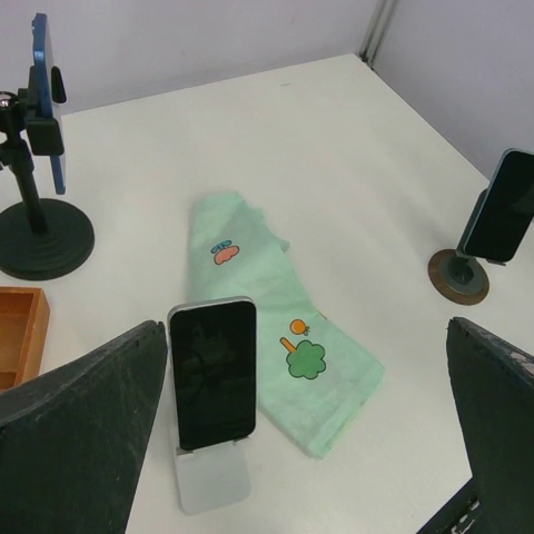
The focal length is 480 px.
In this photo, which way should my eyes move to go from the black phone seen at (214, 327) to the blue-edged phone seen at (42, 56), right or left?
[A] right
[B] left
[B]

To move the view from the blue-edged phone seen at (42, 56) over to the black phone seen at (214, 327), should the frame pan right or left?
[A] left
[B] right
[B]

